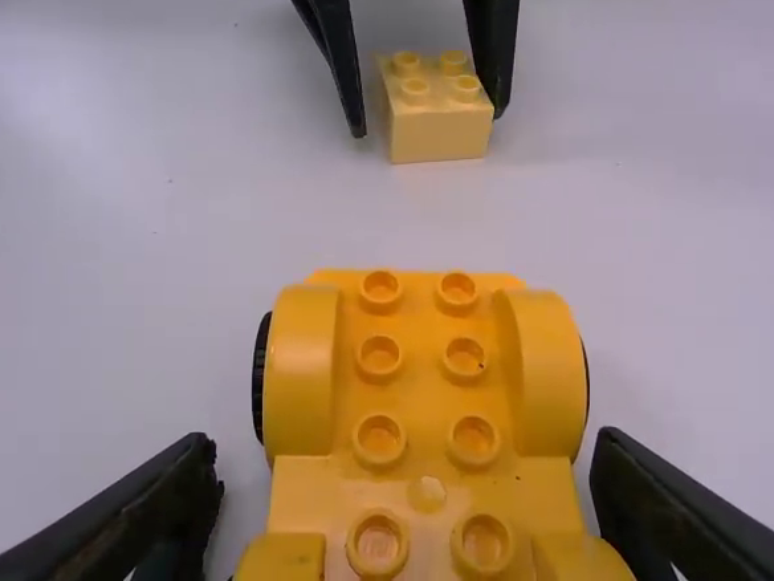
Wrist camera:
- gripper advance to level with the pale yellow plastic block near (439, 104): 10 cm
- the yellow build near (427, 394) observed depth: 9 cm
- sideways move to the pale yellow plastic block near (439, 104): right: 1 cm
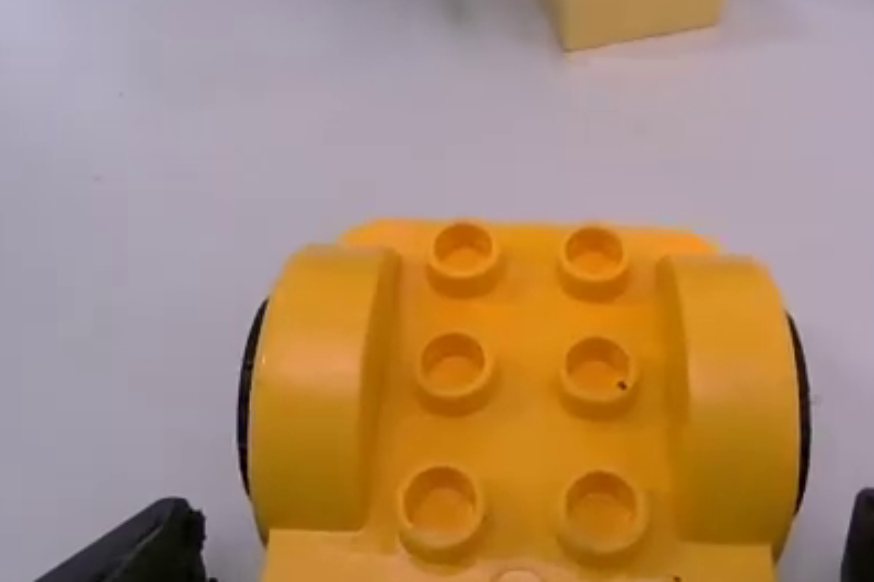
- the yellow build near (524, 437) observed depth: 9 cm
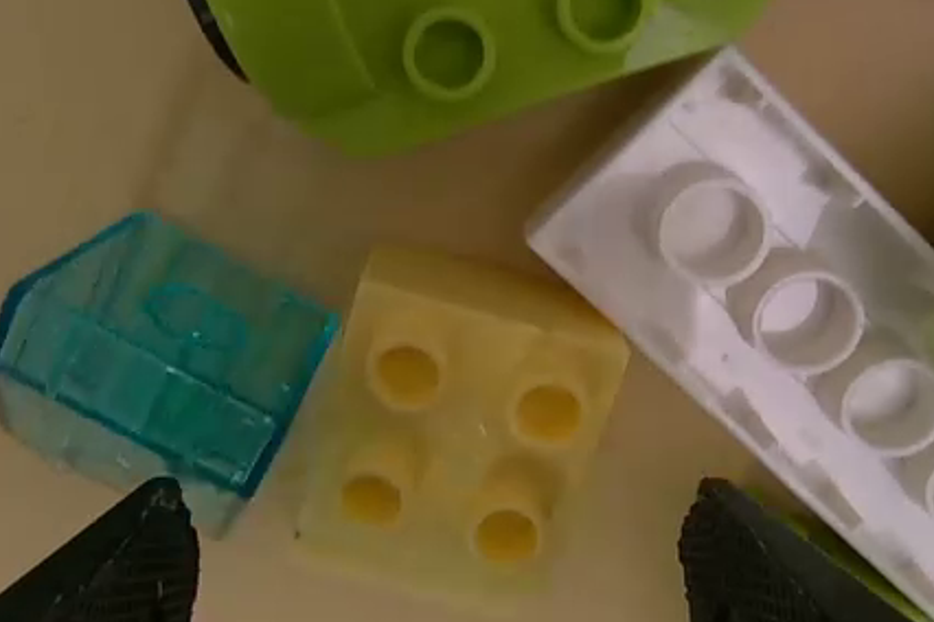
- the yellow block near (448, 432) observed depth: 10 cm
